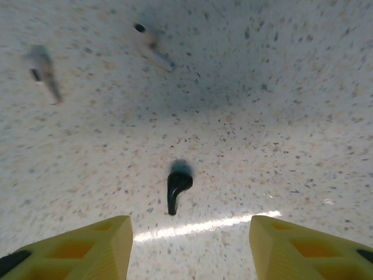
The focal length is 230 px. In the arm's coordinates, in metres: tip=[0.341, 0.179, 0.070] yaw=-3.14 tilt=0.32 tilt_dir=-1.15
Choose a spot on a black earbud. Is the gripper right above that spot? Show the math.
Black earbud: at (177, 188)
Going straight down, the gripper lands at: (202, 180)
Offset right in the picture ≈ -0.015 m
Offset up in the picture ≈ -0.002 m
Picture right, in the arm's axes = (cos(yaw), sin(yaw)) = (cos(-3.14), sin(-3.14)) = (-1.000, -0.002)
Picture up, in the arm's axes = (-sin(yaw), cos(yaw)) = (0.002, -1.000)
Move = offset right × picture right + offset up × picture up = -0.015 × (-1.000, -0.002) + (-0.002) × (0.002, -1.000) = (0.015, 0.002) m
New position = tip + move = (0.341, 0.179) + (0.015, 0.002) = (0.356, 0.181) m
Length of the move = √(0.015² + 0.002²) = 0.015 m
Lined up (within 0.02 m)? 0.015 < 0.02, so yes
